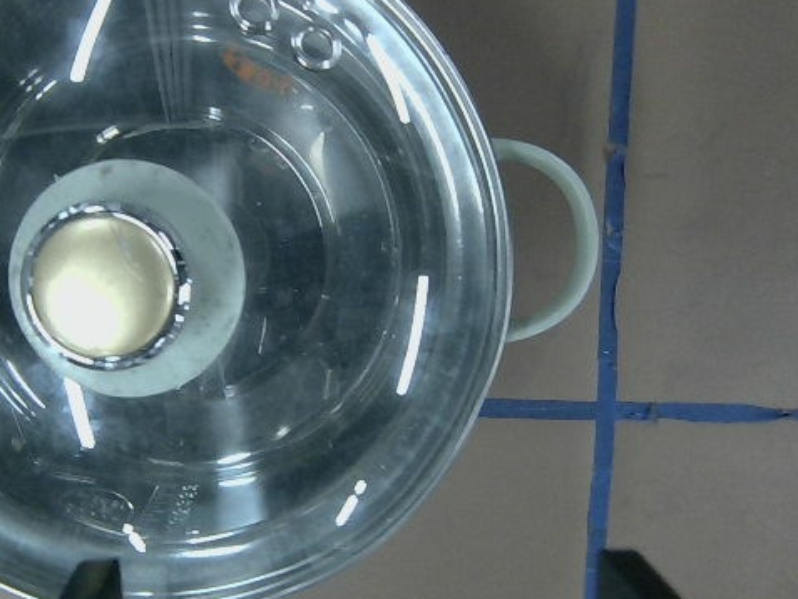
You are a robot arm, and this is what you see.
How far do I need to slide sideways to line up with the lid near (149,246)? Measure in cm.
left by 5.0
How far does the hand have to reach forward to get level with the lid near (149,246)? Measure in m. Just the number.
0.051
